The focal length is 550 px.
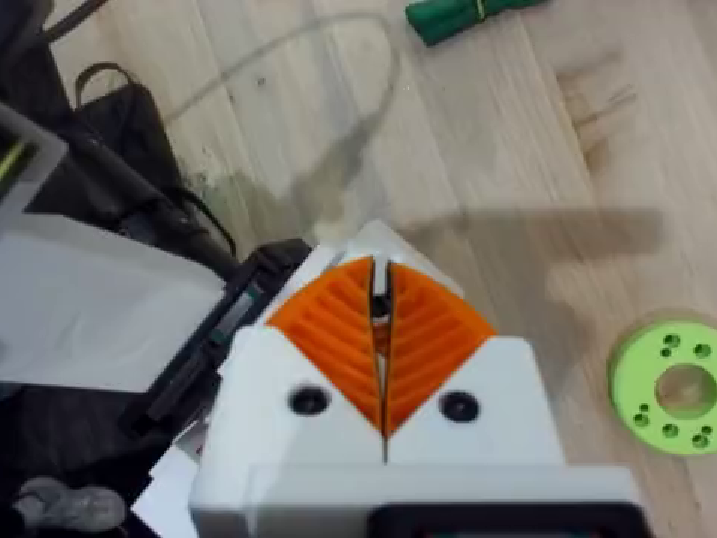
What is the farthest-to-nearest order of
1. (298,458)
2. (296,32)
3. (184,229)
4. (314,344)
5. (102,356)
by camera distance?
(296,32) → (184,229) → (102,356) → (314,344) → (298,458)

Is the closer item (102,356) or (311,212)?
(102,356)

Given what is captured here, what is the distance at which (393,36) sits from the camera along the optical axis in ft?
1.295

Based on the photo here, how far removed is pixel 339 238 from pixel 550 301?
0.160m

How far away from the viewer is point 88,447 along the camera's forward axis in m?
1.512

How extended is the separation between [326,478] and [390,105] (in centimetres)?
34.1

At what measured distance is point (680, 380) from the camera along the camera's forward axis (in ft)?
1.214

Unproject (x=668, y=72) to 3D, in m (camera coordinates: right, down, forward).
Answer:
(0.209, -0.133, 0.360)

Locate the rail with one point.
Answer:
(226, 332)

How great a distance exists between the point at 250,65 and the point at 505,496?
393mm

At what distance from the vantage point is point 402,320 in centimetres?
14.4

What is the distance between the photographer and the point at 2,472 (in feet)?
5.179

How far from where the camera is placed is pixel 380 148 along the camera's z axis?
1.321ft

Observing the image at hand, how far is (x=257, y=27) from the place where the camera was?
0.414 meters

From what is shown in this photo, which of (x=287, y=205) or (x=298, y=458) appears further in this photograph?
(x=287, y=205)

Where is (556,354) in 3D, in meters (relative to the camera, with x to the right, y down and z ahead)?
(0.142, 0.062, 0.389)

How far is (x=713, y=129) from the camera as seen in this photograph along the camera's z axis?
14.08 inches

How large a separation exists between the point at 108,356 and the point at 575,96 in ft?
1.091
